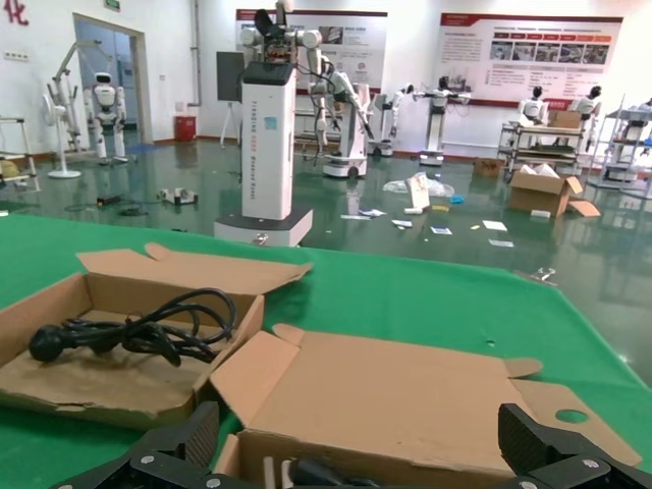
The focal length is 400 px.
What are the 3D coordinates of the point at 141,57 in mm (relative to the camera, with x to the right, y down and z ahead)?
(-2965, -3003, 6264)

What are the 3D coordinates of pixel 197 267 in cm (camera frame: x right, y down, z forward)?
(-21.2, 3.3, 64.6)

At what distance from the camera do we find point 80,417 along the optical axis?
1.134 feet

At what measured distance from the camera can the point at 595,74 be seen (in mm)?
5872

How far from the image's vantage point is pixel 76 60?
538.4 centimetres

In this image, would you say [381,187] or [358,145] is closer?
[381,187]

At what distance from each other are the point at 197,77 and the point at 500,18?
5.157 meters

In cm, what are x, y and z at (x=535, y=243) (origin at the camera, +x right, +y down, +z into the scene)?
(182.2, -2.6, 349.2)

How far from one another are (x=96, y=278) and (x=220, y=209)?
11.663 ft

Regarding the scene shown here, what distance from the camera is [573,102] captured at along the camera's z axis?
6.031 m

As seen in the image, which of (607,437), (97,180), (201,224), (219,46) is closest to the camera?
(607,437)

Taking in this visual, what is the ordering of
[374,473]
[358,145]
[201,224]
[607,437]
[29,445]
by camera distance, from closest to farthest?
[374,473] → [29,445] → [607,437] → [201,224] → [358,145]

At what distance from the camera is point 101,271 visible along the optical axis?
0.533m

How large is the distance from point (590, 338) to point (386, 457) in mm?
407

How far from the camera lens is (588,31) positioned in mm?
5755

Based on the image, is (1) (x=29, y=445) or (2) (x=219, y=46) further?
(2) (x=219, y=46)

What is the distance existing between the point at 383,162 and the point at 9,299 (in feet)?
20.940

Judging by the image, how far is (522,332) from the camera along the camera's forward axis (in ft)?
1.784

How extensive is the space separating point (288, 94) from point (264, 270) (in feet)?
6.811

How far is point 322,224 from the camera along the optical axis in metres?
3.634

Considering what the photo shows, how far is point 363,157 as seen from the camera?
5903 mm

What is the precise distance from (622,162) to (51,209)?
697.0 cm

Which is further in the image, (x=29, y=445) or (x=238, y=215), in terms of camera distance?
(x=238, y=215)
